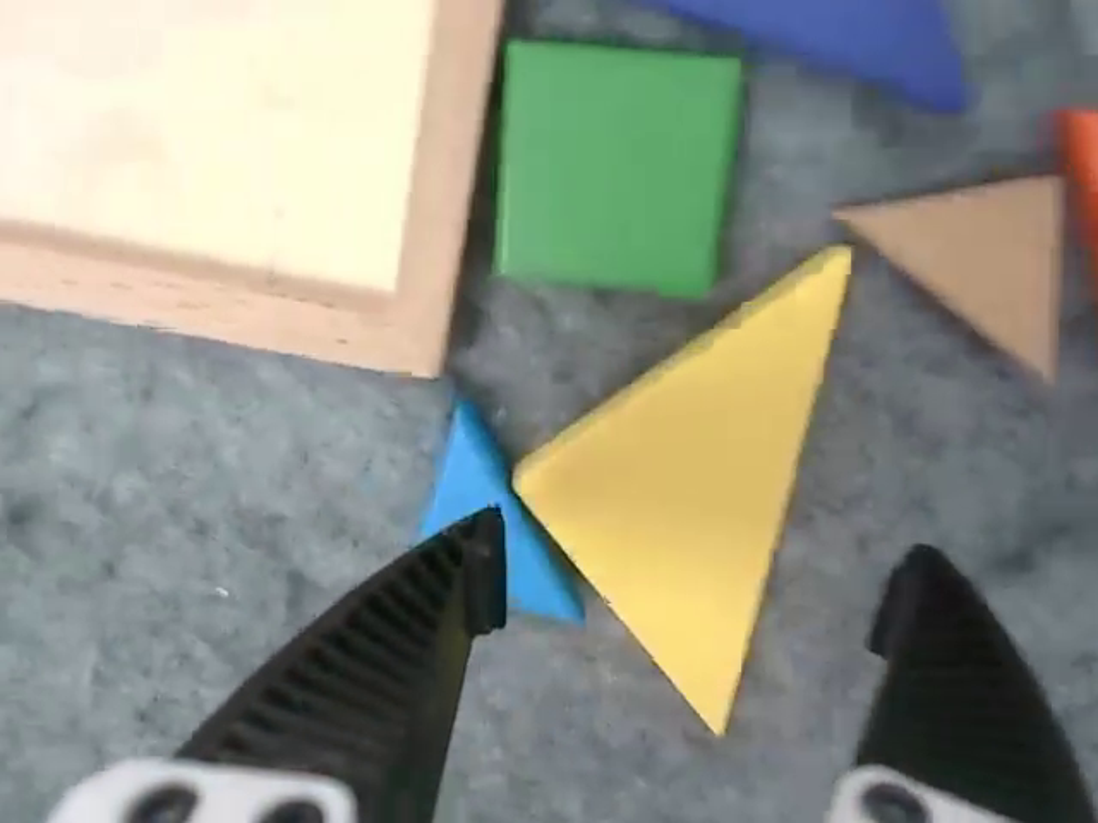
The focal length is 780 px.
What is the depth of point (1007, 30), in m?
0.122
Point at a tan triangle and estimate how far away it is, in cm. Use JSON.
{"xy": [978, 259], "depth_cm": 12.6}
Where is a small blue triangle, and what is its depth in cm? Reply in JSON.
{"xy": [472, 484], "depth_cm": 13.9}
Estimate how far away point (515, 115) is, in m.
0.119
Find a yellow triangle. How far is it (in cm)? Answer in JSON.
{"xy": [687, 496], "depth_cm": 13.8}
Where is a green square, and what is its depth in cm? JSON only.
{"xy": [618, 163], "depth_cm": 12.1}
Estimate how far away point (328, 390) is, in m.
0.140
